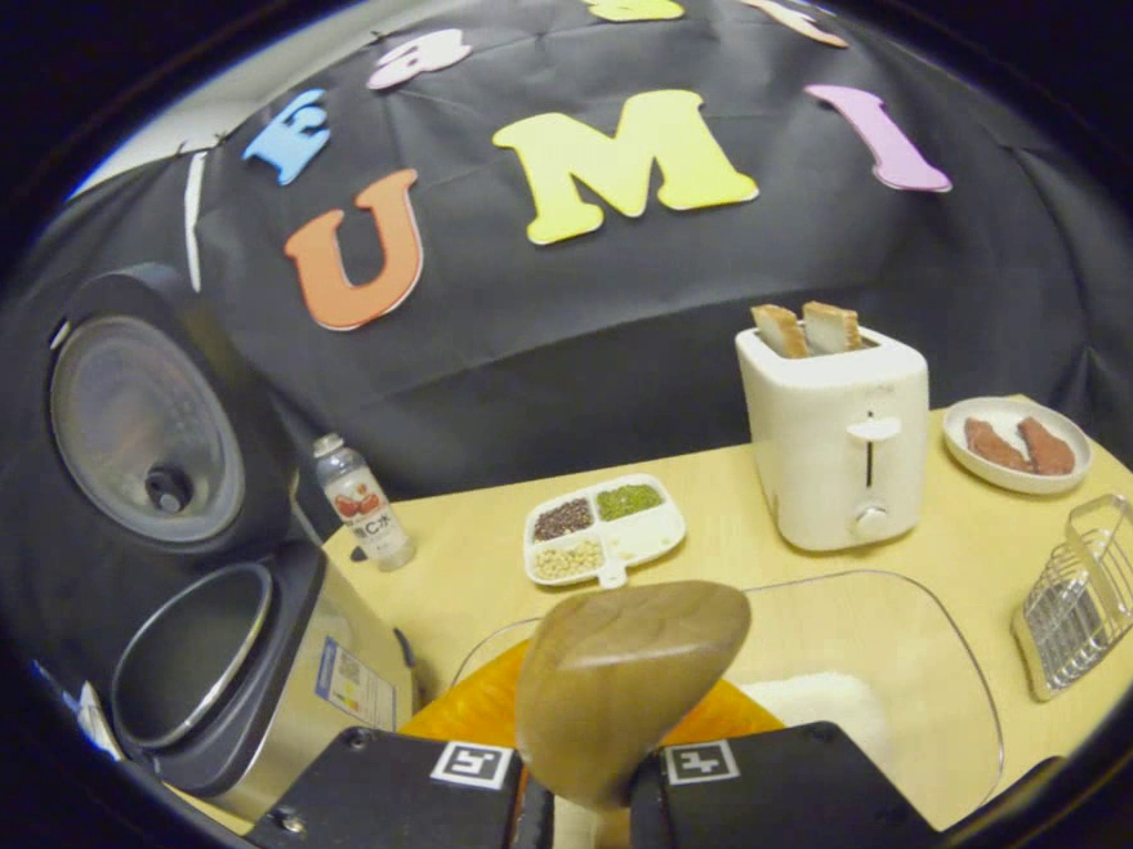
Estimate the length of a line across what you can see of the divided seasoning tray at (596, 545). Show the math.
Physical size ≈ 16.0 cm
Edge pixels: (524, 562), (679, 511)
Size in the image = sqrt((679 - 524)^2 + (562 - 511)^2) = 163 px
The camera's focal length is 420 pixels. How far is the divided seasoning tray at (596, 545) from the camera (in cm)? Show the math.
Distance from the camera = focal length * physical size / size in the image = 420 * 16.0 / 163 = 41.2 cm
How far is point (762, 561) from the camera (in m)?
0.31
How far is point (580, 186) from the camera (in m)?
0.47
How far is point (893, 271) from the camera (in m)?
0.42
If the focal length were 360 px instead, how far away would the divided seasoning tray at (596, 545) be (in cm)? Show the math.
Distance from the camera = focal length * physical size / size in the image = 360 * 16.0 / 163 = 35.3 cm
